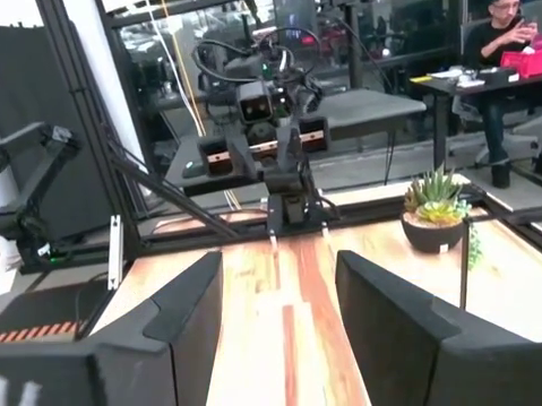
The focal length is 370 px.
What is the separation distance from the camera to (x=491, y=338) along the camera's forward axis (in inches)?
2.41

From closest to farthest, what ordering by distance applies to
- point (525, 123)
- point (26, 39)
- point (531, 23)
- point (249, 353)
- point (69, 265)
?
1. point (249, 353)
2. point (69, 265)
3. point (531, 23)
4. point (26, 39)
5. point (525, 123)

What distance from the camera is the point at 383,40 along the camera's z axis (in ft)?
11.90

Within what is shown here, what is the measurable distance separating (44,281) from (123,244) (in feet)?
0.66

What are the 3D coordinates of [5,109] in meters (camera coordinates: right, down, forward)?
(-2.083, -0.735, 2.712)

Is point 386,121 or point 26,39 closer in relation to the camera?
point 386,121

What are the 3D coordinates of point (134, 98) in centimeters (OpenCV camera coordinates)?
(-144.7, -109.7, 375.8)

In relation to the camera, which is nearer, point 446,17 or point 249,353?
point 249,353

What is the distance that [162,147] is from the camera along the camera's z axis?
4.00 meters

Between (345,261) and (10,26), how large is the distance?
3.83 m

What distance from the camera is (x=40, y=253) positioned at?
2.665 ft

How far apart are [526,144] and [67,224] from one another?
12.699 feet

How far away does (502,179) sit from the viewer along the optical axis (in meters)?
2.75

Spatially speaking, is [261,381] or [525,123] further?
[525,123]

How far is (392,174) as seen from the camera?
3.27 metres

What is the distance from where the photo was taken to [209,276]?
84 millimetres

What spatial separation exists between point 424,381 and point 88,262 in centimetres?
86.9

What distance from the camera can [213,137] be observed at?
52.0 cm

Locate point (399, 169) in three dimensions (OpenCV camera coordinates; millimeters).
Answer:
(1158, -307, 3371)

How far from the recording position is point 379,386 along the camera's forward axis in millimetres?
80

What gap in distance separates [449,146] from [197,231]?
3233mm

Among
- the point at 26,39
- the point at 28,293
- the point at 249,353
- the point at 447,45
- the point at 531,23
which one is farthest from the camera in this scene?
the point at 447,45

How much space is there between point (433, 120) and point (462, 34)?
1.34 meters
